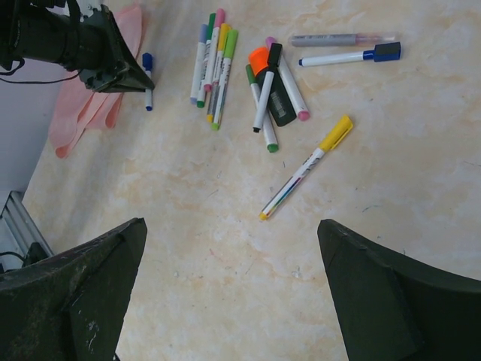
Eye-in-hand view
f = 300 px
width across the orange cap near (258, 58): 23 mm.
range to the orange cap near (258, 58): 359 mm.
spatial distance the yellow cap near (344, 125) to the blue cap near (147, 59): 364 mm.
